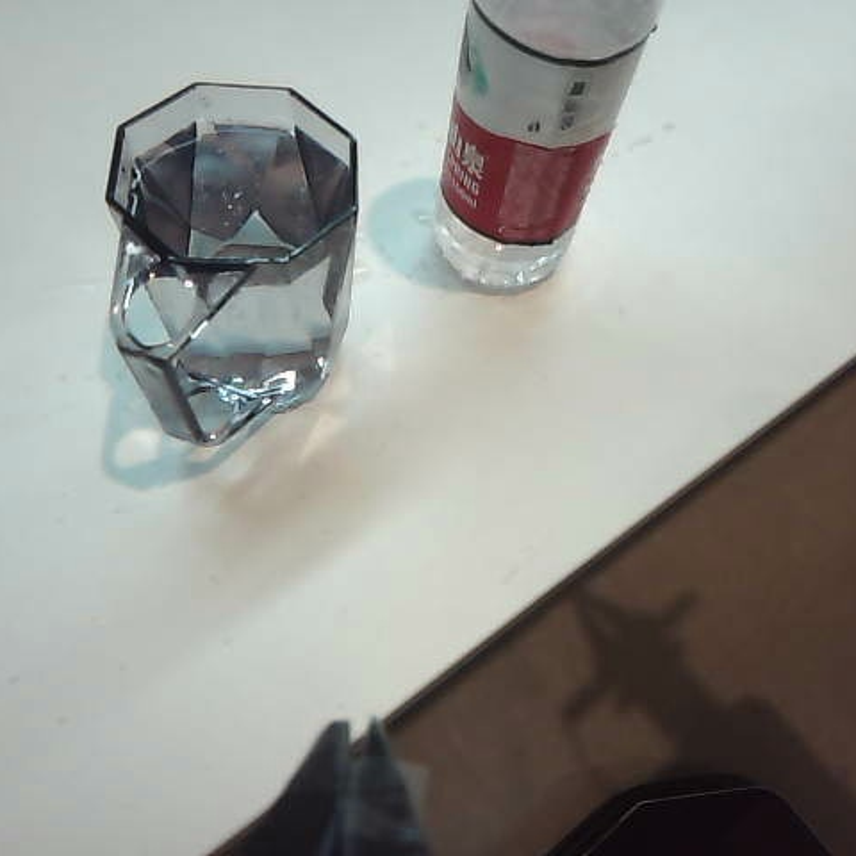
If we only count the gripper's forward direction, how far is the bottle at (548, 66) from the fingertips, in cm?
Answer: Approximately 23.6 cm.
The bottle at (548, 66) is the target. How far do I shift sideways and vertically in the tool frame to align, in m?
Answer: In gripper coordinates, pointing the fingers straight at the bottle at (548, 66) calls for a shift of 0.046 m to the right and 0.054 m up.
